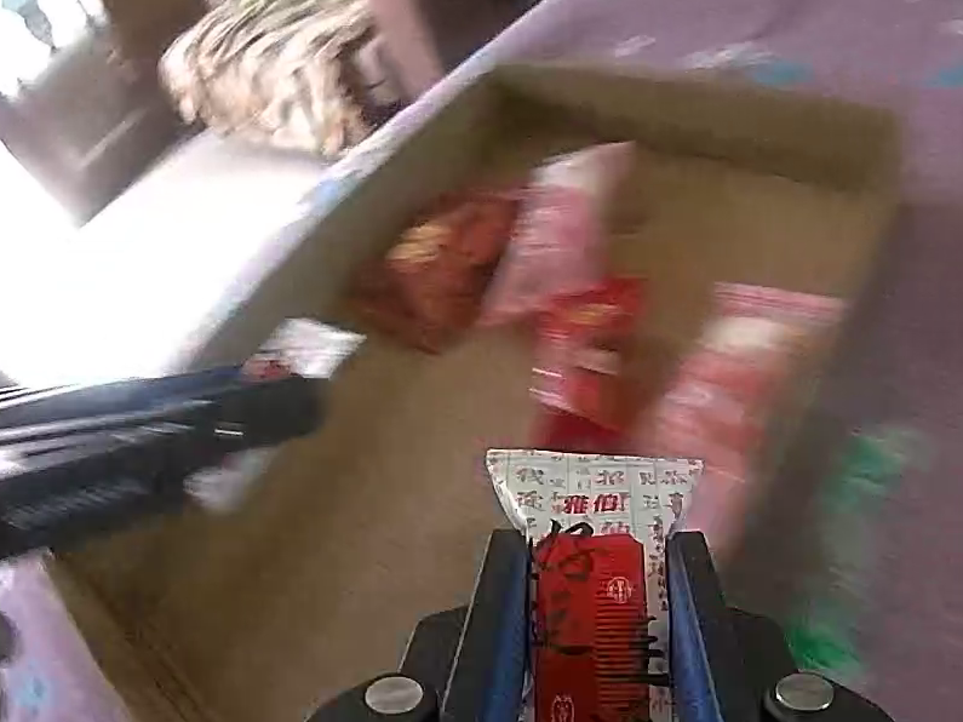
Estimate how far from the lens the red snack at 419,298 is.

11.0 in.

